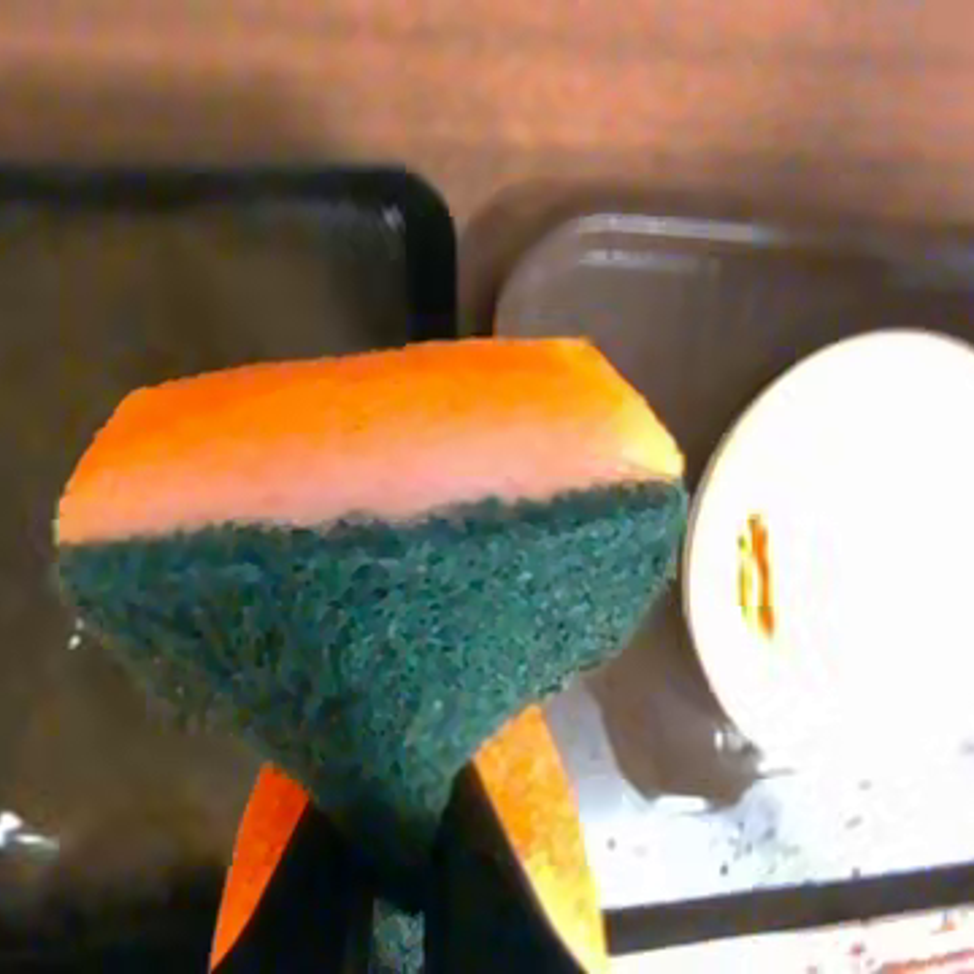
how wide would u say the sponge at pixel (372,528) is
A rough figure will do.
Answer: To grasp the sponge at pixel (372,528), the gripper must open about 4 cm.
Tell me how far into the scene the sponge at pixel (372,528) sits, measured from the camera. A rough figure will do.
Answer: The estimated depth of the sponge at pixel (372,528) from the camera is 7 cm.
